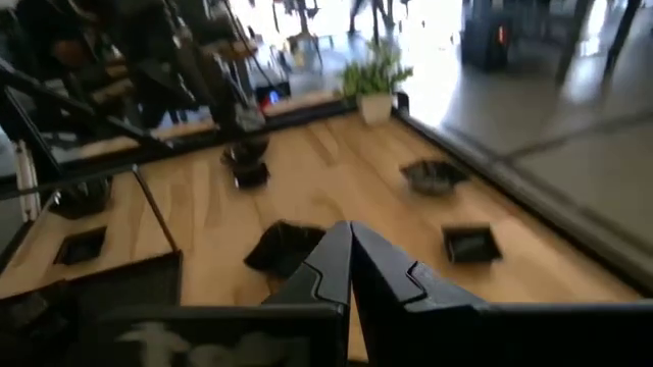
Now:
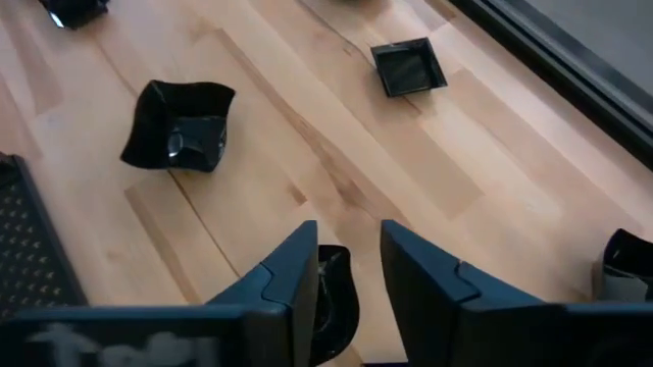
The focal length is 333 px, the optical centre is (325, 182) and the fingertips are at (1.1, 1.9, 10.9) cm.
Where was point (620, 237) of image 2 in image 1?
out of view
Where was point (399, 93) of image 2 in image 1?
[461, 260]
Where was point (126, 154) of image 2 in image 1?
[246, 259]
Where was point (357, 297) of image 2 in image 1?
out of view
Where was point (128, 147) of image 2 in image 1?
[249, 255]
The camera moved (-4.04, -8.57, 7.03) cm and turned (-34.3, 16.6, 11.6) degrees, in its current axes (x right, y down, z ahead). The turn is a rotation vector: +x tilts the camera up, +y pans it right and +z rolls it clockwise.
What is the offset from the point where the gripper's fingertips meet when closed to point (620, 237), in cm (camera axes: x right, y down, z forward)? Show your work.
In image 1: out of view, so can't triangulate
Depth by eye ≈ 25.4 cm
Right of the camera ≈ 22.9 cm
Down from the camera ≈ 4.3 cm
From the fingertips = (right, down, depth) - fingertips = (22.9, 4.3, 25.4) - (1.1, 1.9, 10.9) = (21.8, 2.4, 14.5) cm
Between the fingers? no
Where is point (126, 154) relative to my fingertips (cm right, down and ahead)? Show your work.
In image 1: (246, 259)
Lens distortion: small
Without the rotation = (246, 259) rotated by (34.3, -16.6, -11.6) degrees = (125, 78)
Shift in y = 78 - 154 = -76 px
Pixels from centre = 78 - 182 = -104 px
Depth = (focal length × move down - pixels from centre × move ahead) / shift = (333 × (-8.57) - (-104) × 7.03) / (-76) = (-2853.81 - (-731.12)) / (-76) = -2122.69 / (-76) = 27.9 cm
Right of the camera ≈ -16.9 cm
Down from the camera ≈ -2.3 cm
From the fingertips = (right, down, depth) - fingertips = (-16.9, -2.3, 27.9) - (1.1, 1.9, 10.9) = (-18.0, -4.2, 17.0) cm
Between the fingers? no
